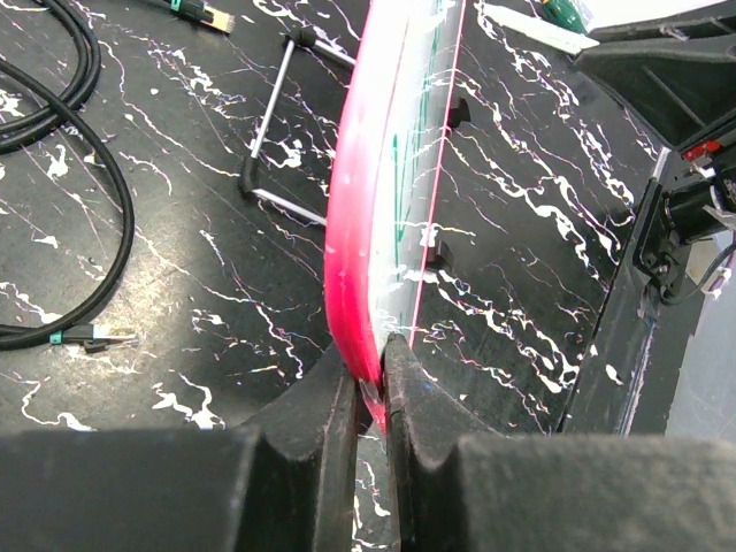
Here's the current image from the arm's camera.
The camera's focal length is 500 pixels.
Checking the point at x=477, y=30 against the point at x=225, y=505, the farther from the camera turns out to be the point at x=477, y=30.
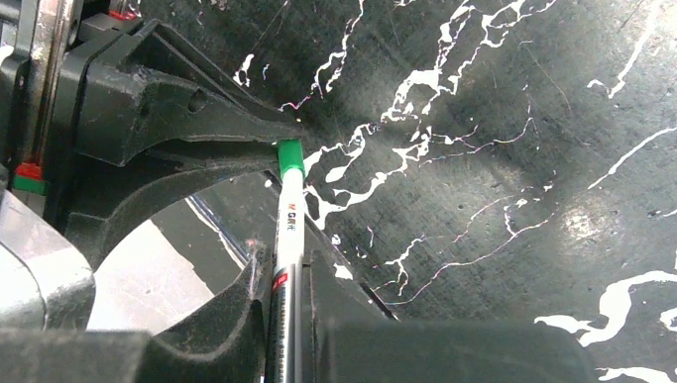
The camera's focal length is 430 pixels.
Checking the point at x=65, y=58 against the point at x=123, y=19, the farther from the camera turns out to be the point at x=123, y=19.
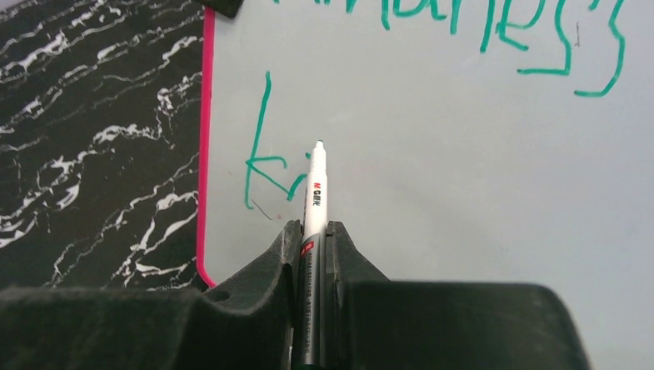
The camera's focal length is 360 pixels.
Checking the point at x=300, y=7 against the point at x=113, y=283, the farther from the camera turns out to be the point at x=113, y=283.
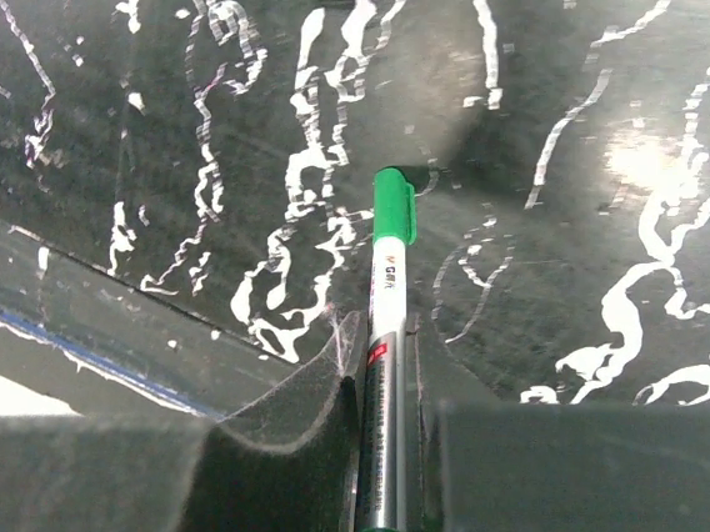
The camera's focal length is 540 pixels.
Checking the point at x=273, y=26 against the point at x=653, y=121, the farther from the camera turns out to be the point at x=273, y=26.
